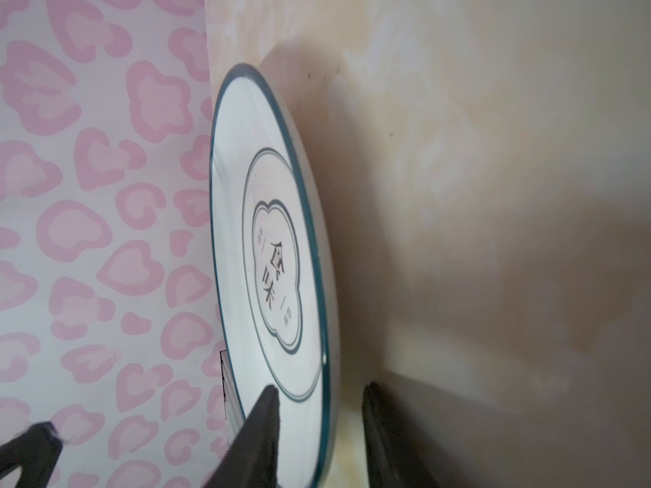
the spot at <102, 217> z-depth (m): 0.345
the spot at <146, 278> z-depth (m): 0.381
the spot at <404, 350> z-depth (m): 0.081
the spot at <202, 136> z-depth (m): 0.386
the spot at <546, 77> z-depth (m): 0.046
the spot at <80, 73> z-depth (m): 0.313
